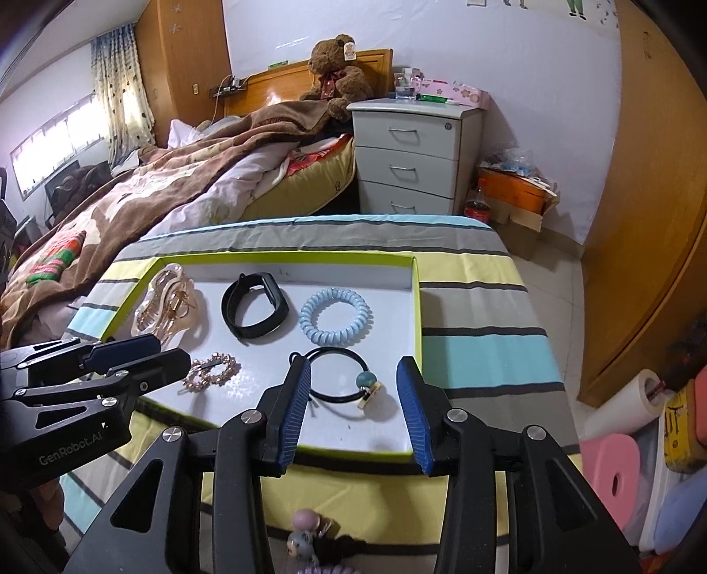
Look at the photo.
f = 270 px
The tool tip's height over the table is 5cm.
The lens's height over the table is 16cm.
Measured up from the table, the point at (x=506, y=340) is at 0cm.
